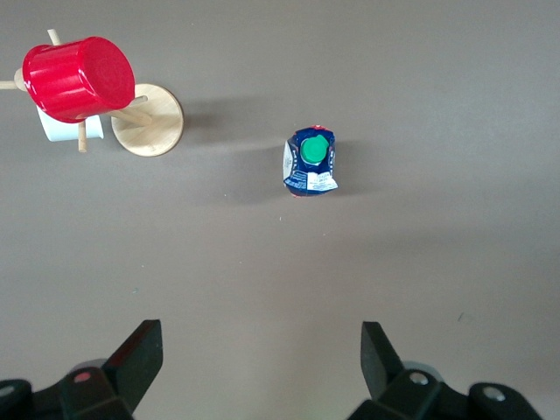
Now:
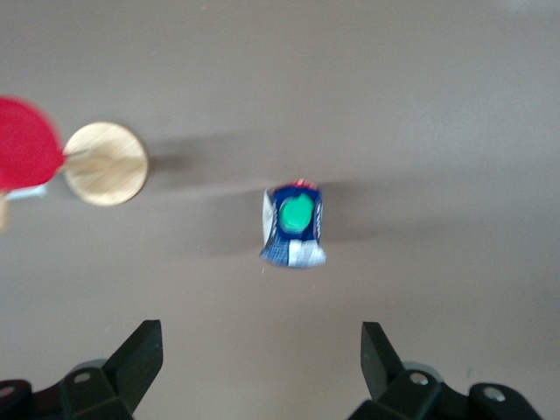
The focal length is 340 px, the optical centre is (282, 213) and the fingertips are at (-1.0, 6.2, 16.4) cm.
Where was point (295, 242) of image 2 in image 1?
[312, 174]
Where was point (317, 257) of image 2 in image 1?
[330, 185]
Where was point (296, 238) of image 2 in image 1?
[312, 171]
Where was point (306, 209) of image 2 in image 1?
[322, 146]
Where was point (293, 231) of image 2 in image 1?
[311, 164]
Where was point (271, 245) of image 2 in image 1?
[292, 176]
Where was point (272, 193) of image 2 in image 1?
[293, 136]
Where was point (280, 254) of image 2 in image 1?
[299, 183]
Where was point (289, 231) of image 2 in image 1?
[307, 164]
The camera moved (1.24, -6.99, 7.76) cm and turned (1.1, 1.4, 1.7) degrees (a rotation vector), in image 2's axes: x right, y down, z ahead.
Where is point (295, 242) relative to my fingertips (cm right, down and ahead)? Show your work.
Match in image 1: (312, 174)
Lens distortion: small
Without the rotation = (312, 174) rotated by (-1.1, -1.4, -1.7) degrees = (303, 180)
Shift in y = 180 − 242 = -62 px
Pixels from centre = 180 − 213 = -33 px
Depth = (focal length × move down − pixels from centre × move ahead) / shift = (340 × (-6.99) − (-33) × 7.76) / (-62) = (-2376.6 − (-256.08)) / (-62) = -2120.52 / (-62) = 34.2 cm
Right of the camera = (x − centre x) × depth / focal length = (295 − 282) × 34.2 / 340 = 1.3 cm
Down from the camera = (y − centre y) × depth / focal length = (242 − 213) × 34.2 / 340 = 2.9 cm
Offset = (right, down, depth) − fingertips = (1.3, 2.9, 34.2) − (-1.0, 6.2, 16.4) = (2.3, -3.3, 17.8) cm
Would closing now pinch that exact spot? no
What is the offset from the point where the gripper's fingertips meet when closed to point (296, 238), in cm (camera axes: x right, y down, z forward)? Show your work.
Match in image 1: (312, 171)
Lens distortion: small
Without the rotation = (312, 171) rotated by (-1.1, -1.4, -1.7) degrees = (302, 177)
Shift in y = 177 − 238 = -61 px
Pixels from centre = 177 − 213 = -36 px
Depth = (focal length × move down − pixels from centre × move ahead) / shift = (340 × (-6.99) − (-36) × 7.76) / (-61) = (-2376.6 − (-279.36)) / (-61) = -2097.24 / (-61) = 34.4 cm
Right of the camera = (x − centre x) × depth / focal length = (296 − 282) × 34.4 / 340 = 1.4 cm
Down from the camera = (y − centre y) × depth / focal length = (238 − 213) × 34.4 / 340 = 2.5 cm
Offset = (right, down, depth) − fingertips = (1.4, 2.5, 34.4) − (-1.0, 6.2, 16.4) = (2.4, -3.7, 18.0) cm
Would closing now pinch that exact spot? no
